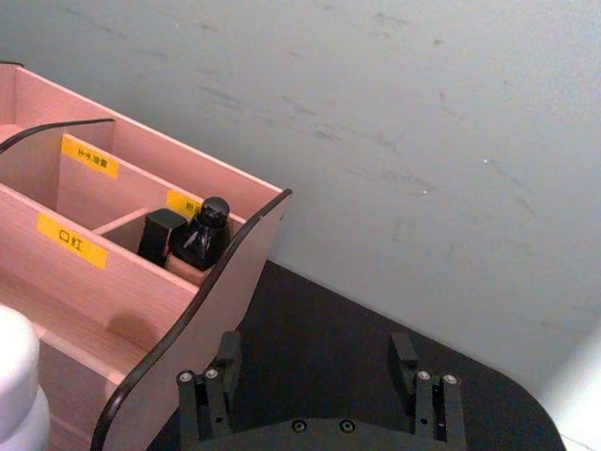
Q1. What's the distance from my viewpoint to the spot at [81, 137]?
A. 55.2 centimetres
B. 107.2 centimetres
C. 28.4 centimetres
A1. C

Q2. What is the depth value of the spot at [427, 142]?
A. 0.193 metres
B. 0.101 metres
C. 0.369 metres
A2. C

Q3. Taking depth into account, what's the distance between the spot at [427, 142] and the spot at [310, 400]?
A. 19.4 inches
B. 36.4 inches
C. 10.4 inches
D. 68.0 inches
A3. C

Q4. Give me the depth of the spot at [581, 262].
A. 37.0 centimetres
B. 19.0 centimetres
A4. A

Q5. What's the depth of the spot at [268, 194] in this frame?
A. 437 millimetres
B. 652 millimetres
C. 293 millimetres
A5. C

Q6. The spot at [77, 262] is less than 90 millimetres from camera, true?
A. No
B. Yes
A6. A

